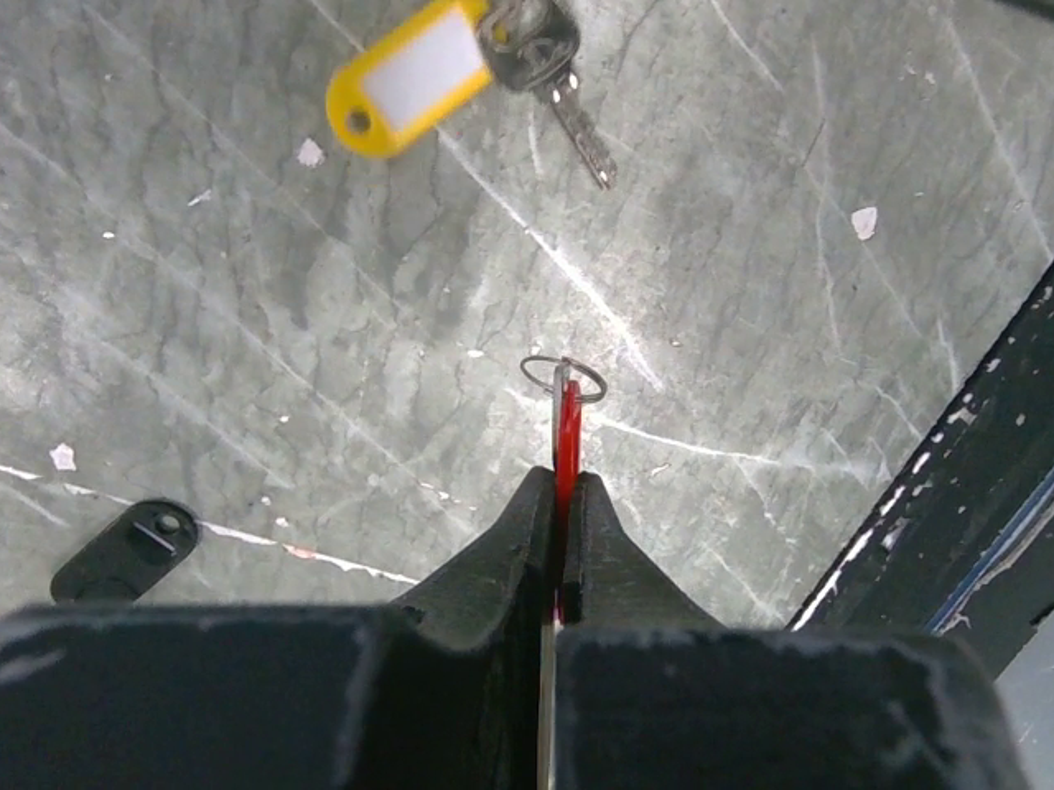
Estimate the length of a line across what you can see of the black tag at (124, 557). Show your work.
Real size ≈ 2.2 cm
Edges: (102, 531), (150, 588)
Size in pixels = √((150 - 102)² + (588 - 531)²) = 75 px
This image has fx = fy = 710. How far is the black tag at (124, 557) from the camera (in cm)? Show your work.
Depth = focal length · real size / size in pixels = 710 · 2.2 / 75 = 20.8 cm
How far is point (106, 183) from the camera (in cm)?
17.1
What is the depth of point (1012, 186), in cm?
22.4
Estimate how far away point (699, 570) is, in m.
0.264
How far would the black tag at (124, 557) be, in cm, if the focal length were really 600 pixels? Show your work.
Depth = focal length · real size / size in pixels = 600 · 2.2 / 75 = 17.6 cm
